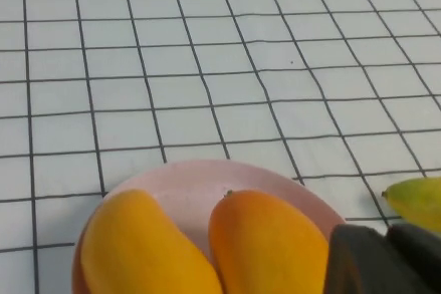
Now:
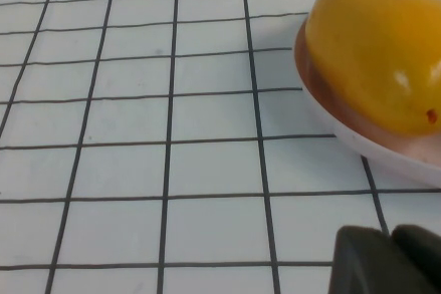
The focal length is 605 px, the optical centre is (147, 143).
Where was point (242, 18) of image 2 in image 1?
[29, 199]
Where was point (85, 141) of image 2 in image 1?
out of view
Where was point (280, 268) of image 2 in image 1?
out of view
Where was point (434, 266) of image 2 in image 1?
on the gripper
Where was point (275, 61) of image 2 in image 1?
[59, 264]
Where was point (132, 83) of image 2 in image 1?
out of view
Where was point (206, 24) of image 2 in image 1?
out of view
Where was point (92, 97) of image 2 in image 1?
out of view
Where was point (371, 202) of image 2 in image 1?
out of view
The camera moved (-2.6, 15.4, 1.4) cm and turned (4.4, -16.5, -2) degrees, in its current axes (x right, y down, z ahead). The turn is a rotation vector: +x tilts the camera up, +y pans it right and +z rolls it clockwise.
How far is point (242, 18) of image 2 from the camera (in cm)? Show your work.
Same point in image 1: (29, 199)
Lens distortion: small
Without the rotation = (29, 199) rotated by (-4.4, 16.5, 2) degrees = (202, 244)
Parallax in y = 244 − 18 = 226 px
Pixels from centre = 244 − 143 = 101 px
Depth = (focal length × move down − pixels from centre × move ahead) ÷ parallax = (605 × 15.4 − 101 × 1.4) ÷ 226 = (9317 − 141.4) ÷ 226 = 9175.6 ÷ 226 = 40.6 cm
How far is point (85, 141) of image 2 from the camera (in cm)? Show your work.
Same point in image 1: out of view, so can't triangulate
Depth ≈ 33.5 cm
